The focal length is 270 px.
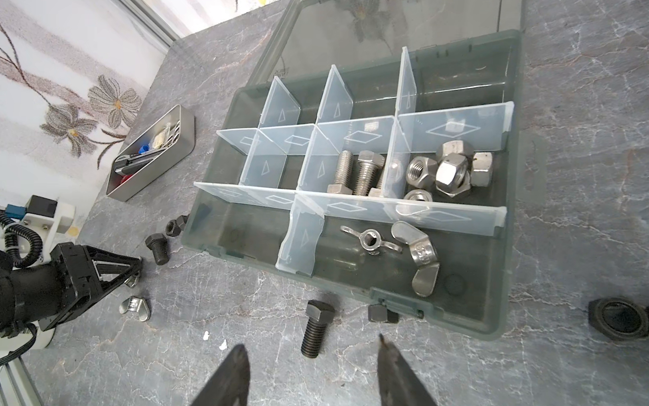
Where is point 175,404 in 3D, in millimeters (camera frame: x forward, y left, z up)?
(282, 161, -204)

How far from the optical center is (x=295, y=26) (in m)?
0.42

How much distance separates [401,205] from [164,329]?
0.33 meters

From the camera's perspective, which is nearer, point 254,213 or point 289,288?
point 289,288

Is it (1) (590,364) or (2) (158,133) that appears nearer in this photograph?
(1) (590,364)

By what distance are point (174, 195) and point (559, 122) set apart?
468 mm

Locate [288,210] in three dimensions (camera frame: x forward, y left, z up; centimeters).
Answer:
(29.7, 4.0, -0.8)

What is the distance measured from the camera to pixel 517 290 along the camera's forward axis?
18.6 cm

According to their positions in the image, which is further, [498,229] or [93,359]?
[93,359]

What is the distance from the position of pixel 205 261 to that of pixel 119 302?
0.599 ft

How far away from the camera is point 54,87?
1.713ft

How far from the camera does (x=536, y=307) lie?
0.589ft

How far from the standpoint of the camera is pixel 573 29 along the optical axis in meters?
0.23

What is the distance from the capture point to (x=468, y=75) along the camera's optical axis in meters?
0.24

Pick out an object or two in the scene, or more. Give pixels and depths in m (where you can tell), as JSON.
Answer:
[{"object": "small black nut", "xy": [382, 313]}, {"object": "organizer box", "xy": [499, 307], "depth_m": 0.152}, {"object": "loose wing nut", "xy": [136, 307], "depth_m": 0.356}, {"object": "lone black screw", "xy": [314, 326], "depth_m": 0.223}]

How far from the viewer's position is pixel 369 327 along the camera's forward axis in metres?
0.22

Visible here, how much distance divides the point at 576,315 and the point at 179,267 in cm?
39.4

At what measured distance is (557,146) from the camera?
0.20m
